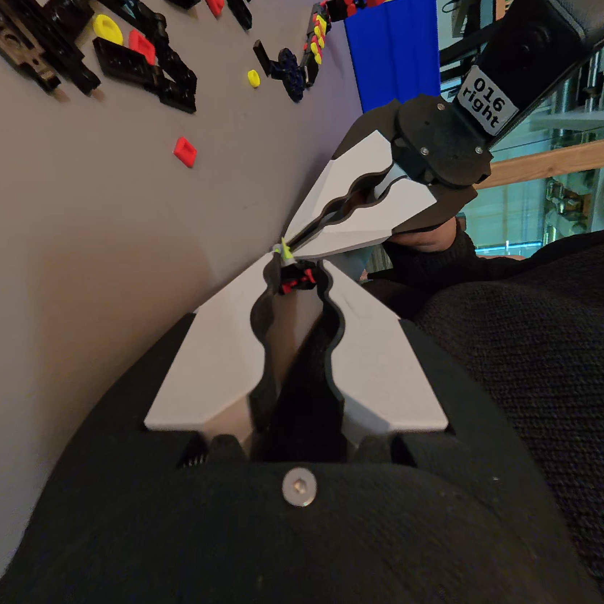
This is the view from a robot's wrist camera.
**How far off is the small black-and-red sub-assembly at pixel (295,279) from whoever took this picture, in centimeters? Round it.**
Depth: 16 cm.

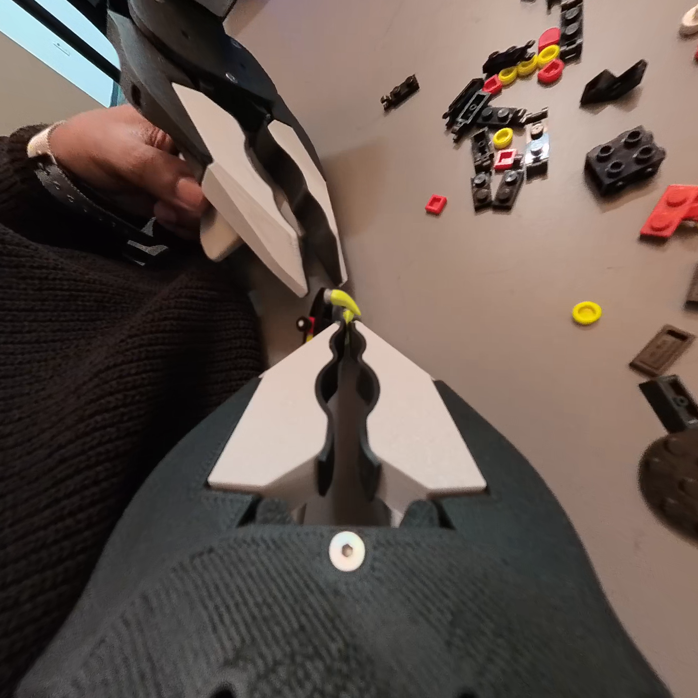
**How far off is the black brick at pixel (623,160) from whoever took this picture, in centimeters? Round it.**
Depth: 10 cm.

